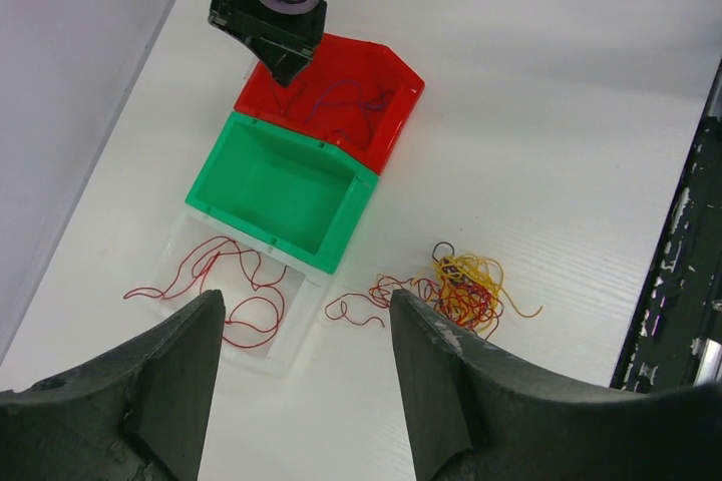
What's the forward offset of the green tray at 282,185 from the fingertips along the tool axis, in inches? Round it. Still 13 in.
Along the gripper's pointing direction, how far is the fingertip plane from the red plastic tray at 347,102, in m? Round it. 0.40 m or so.
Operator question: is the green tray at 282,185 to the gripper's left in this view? yes
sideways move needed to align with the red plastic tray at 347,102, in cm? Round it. 5 cm to the right to line up with the red plastic tray at 347,102.
